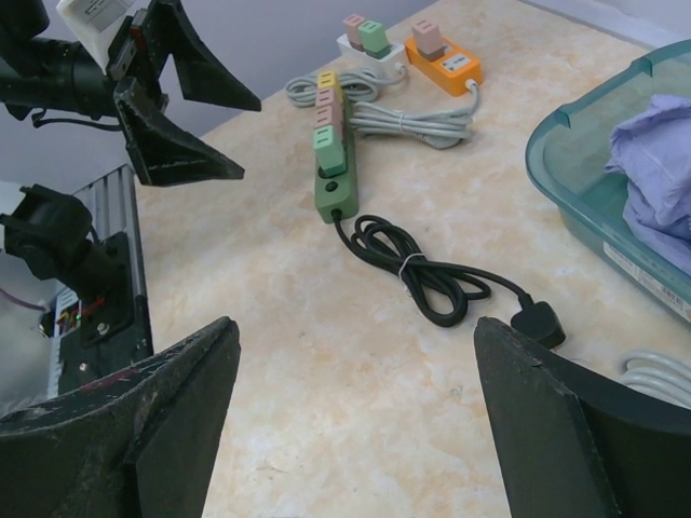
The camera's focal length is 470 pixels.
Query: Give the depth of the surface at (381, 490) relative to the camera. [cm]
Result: 35.8
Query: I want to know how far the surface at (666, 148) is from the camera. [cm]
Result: 36.9
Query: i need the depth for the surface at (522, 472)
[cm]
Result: 10.4
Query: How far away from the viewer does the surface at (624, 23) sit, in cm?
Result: 60.4
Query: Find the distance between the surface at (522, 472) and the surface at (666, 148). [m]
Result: 0.376
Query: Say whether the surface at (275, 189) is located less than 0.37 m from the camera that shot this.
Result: No.
